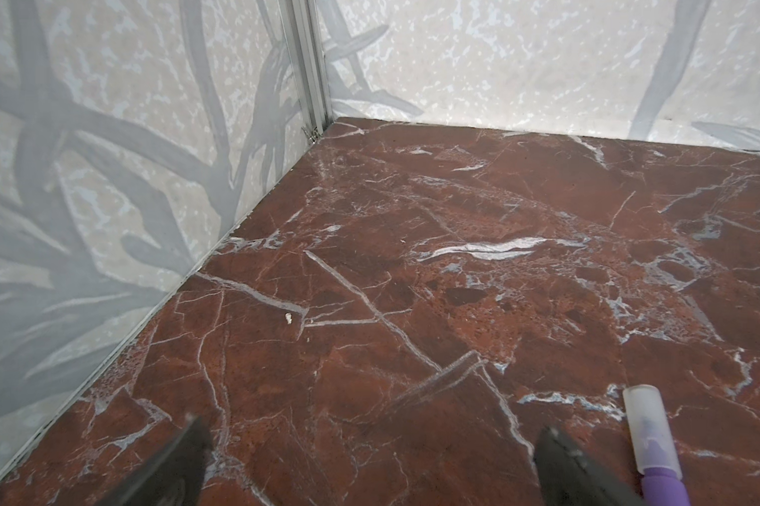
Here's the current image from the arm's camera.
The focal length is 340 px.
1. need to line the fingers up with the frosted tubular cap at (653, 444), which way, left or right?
right
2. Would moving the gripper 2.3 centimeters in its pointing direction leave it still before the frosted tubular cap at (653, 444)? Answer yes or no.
yes
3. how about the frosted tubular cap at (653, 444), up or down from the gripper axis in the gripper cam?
down
